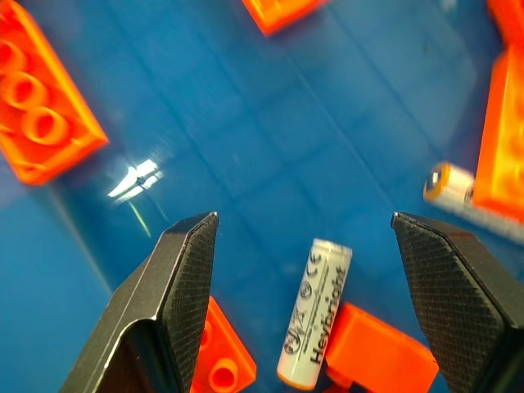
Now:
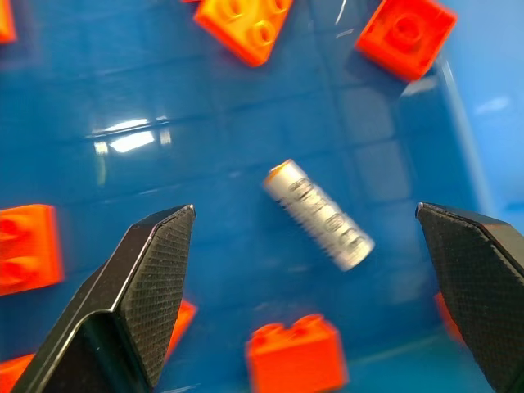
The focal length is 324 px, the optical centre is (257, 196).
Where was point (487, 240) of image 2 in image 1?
on the gripper
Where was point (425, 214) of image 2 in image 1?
on the gripper
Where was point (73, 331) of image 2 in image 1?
on the gripper
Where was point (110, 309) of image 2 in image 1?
on the gripper
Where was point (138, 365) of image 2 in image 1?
on the gripper
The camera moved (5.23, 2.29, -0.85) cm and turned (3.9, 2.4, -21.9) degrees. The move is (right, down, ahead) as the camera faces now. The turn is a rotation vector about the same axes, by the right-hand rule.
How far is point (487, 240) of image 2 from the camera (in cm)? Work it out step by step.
Match in image 1: it moves with the camera, so can't triangulate
Depth by eye ~ 7.0 cm
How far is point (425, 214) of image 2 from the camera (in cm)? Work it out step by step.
Match in image 1: it moves with the camera, so can't triangulate
Depth by eye ~ 9.9 cm
